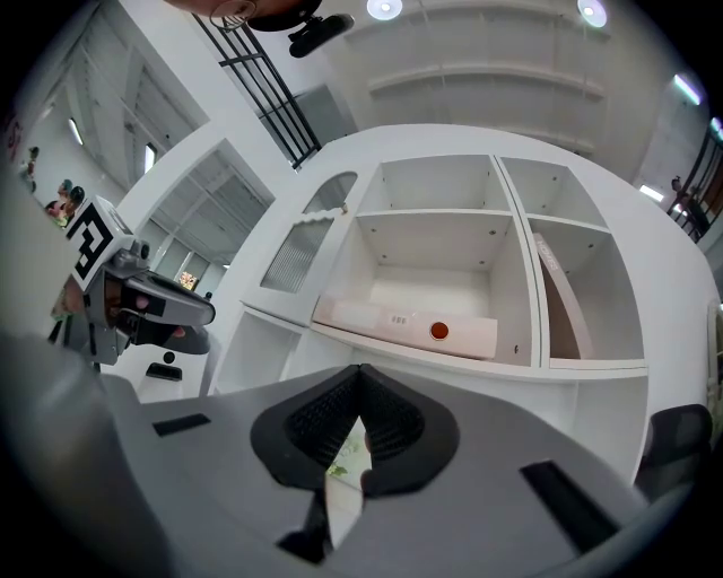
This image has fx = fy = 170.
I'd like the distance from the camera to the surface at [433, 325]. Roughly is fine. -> The surface at [433, 325] sits 24 centimeters from the camera.
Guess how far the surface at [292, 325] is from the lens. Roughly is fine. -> Seen from the camera, the surface at [292, 325] lies at a depth of 35 centimeters.
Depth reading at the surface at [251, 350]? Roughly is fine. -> The depth of the surface at [251, 350] is 46 centimeters.
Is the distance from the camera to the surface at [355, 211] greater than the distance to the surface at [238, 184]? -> no
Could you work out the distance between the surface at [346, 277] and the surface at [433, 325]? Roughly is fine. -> Measured in 3D, the distance from the surface at [346, 277] to the surface at [433, 325] is 25 centimeters.
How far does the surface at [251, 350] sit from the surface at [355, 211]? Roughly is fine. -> Measured point to point, the surface at [355, 211] and the surface at [251, 350] are 52 centimeters apart.
